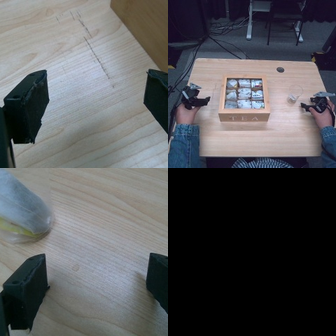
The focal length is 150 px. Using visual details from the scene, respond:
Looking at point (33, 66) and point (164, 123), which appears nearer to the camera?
point (164, 123)

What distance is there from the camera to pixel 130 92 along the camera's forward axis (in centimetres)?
15.6

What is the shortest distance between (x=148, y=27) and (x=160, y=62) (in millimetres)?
39

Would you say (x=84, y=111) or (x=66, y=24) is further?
(x=66, y=24)

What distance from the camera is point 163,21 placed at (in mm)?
135

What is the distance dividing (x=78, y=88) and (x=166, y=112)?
0.09m

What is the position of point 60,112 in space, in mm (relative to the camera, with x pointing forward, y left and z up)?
(149, 23, -28)

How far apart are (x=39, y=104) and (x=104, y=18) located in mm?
156

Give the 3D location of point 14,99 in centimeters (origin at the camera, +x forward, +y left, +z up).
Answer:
(7.1, 3.2, -0.7)

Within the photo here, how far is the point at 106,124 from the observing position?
14.3 centimetres

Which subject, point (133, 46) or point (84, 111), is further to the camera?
point (133, 46)

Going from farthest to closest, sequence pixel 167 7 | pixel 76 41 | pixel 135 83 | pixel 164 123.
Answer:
pixel 76 41 > pixel 135 83 > pixel 167 7 > pixel 164 123

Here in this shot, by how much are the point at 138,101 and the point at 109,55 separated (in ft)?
0.20

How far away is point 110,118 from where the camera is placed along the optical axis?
0.14m

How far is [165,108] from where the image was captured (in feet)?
0.27

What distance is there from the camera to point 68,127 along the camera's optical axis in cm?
14.3

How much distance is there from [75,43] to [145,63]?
0.279ft

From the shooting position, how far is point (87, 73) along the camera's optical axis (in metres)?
0.17

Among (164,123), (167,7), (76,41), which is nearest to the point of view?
(164,123)

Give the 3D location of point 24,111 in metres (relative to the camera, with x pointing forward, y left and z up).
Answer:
(0.073, 0.028, -0.013)

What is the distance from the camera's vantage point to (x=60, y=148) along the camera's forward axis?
13.6 centimetres

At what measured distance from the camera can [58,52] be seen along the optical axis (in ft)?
0.58

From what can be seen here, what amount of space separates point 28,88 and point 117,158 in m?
0.10
